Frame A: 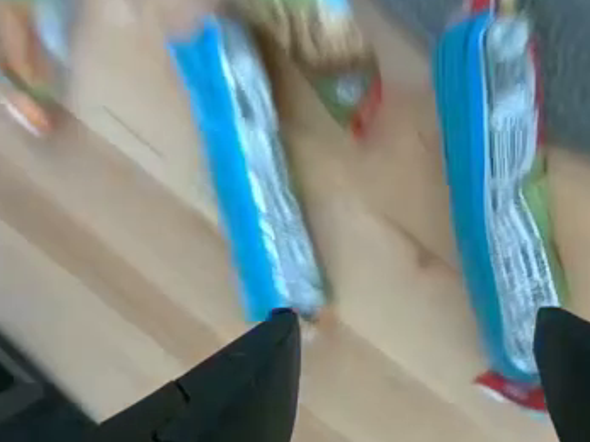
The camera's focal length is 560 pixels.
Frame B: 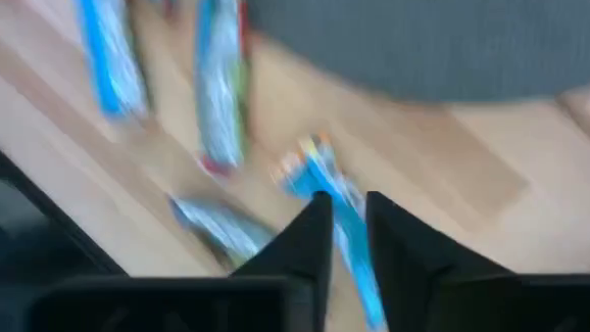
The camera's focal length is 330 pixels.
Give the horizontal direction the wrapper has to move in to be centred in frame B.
Right.
